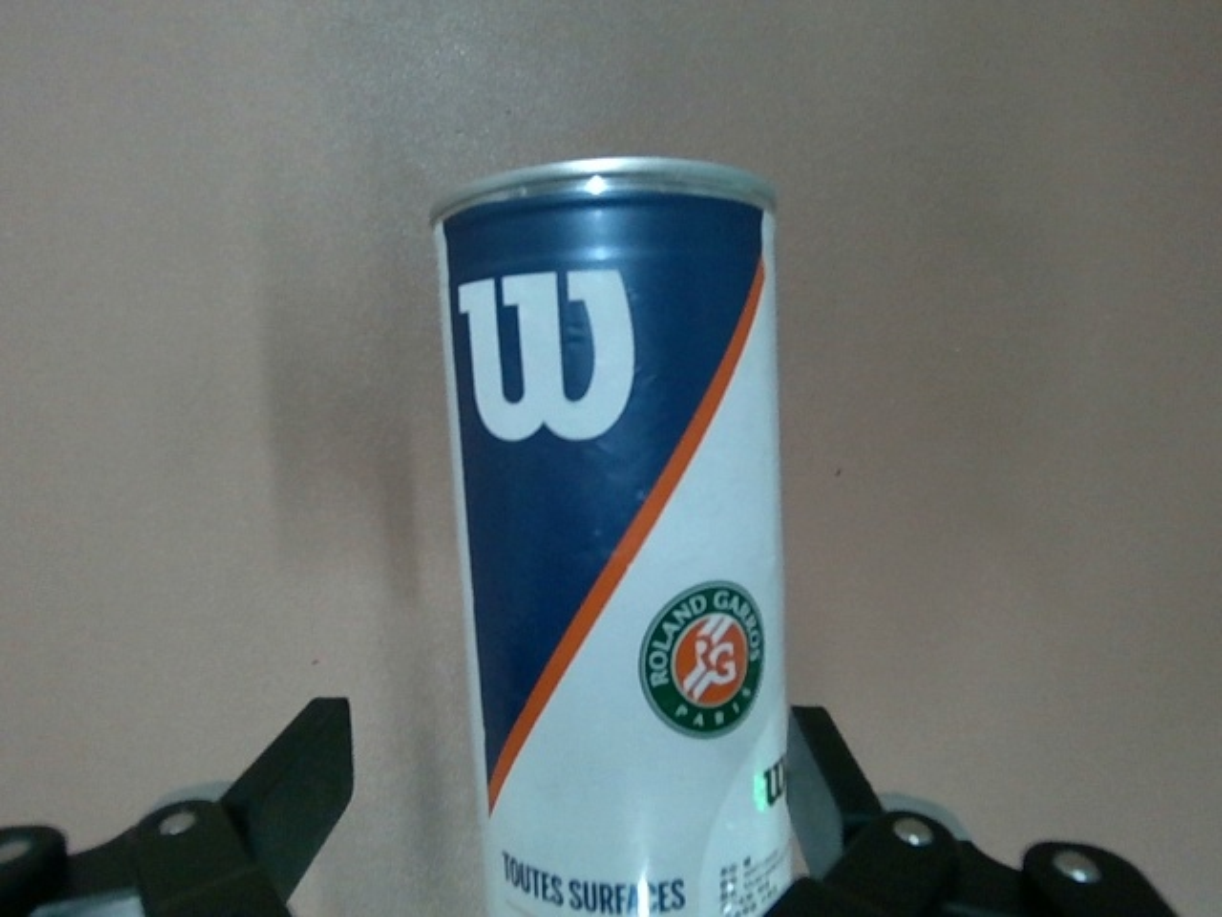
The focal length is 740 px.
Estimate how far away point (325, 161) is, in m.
0.198
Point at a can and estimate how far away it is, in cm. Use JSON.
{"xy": [608, 300], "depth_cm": 13.2}
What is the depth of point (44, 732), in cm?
20.0
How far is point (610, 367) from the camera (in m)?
0.133
